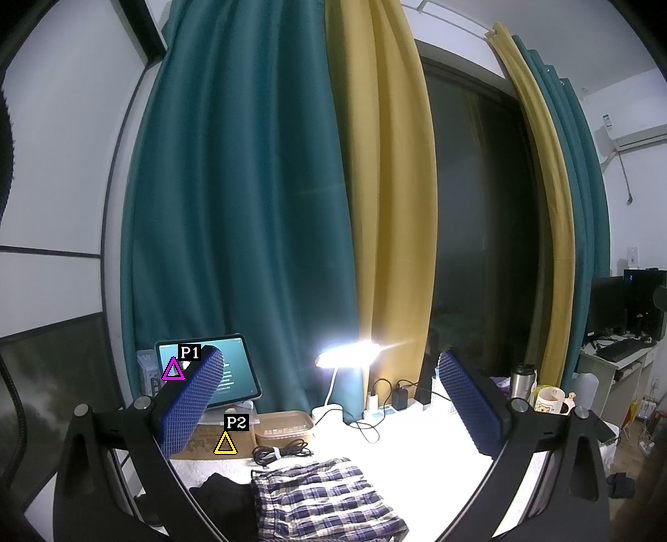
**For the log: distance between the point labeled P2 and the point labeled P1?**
0.214 meters

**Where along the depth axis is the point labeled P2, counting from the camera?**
0.472 meters

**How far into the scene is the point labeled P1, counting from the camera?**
0.476 meters

